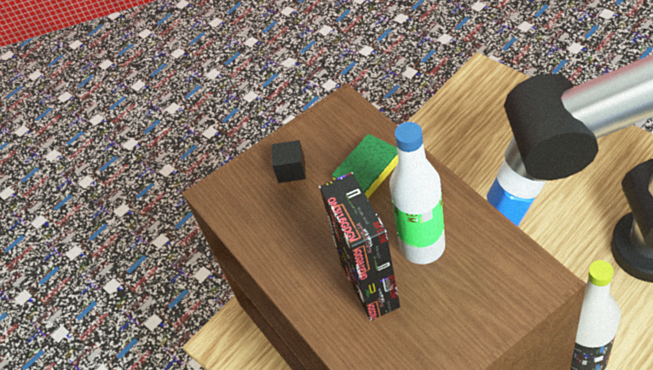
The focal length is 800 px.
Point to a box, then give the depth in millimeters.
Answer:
(361, 245), 875 millimeters

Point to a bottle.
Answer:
(595,327)

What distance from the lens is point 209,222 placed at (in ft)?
3.75

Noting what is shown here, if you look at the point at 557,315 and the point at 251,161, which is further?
the point at 251,161

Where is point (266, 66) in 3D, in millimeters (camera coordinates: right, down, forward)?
(-222, -439, 2955)

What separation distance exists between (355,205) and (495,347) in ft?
0.82

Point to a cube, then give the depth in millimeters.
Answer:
(288, 161), 1132 millimeters

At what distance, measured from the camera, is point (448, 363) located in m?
0.96

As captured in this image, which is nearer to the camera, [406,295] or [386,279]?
[386,279]

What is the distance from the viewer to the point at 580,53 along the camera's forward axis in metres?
2.74

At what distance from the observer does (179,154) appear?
108.68 inches

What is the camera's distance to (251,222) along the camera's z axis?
3.706ft

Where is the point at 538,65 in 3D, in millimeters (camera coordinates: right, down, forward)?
(727, -411, 2741)

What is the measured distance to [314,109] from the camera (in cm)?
124.0

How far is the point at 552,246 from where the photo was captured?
142.1 centimetres

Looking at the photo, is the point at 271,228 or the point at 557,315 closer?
the point at 557,315

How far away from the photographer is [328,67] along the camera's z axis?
2.90 m

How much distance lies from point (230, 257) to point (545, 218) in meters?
0.58

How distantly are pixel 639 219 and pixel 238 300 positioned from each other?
689 mm

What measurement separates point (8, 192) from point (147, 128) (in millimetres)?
519
